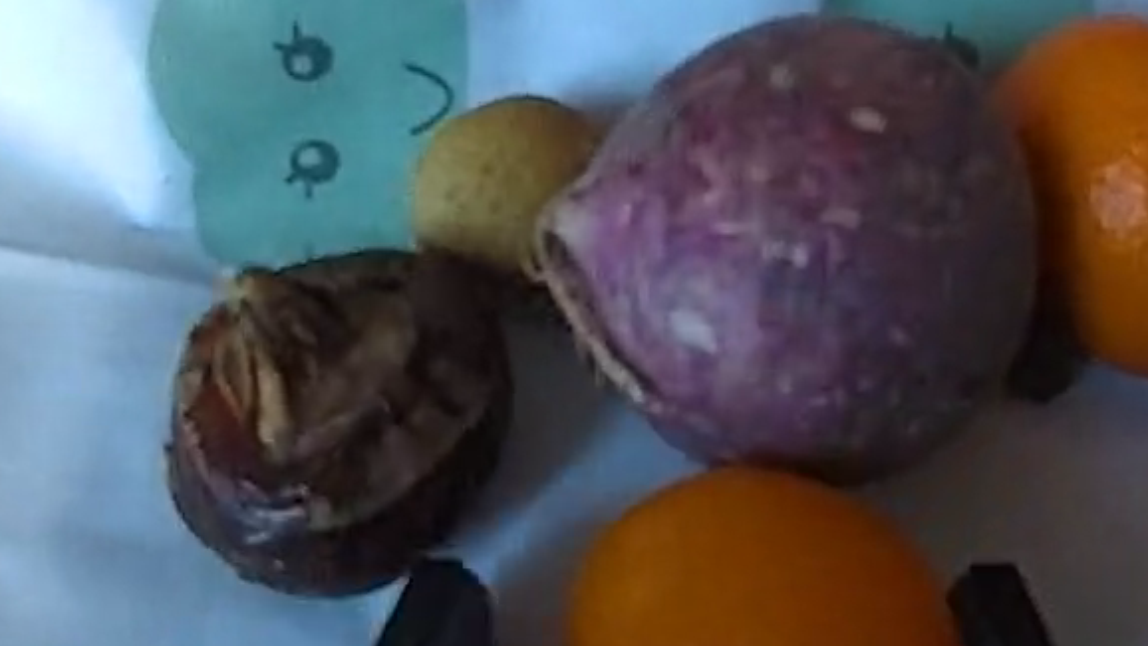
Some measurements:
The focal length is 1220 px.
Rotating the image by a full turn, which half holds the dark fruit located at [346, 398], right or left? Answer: left
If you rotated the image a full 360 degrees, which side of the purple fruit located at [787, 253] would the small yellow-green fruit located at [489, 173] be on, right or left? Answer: left
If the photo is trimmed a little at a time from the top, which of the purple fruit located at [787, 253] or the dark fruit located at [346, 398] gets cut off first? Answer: the purple fruit
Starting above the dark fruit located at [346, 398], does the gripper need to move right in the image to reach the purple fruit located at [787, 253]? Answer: yes
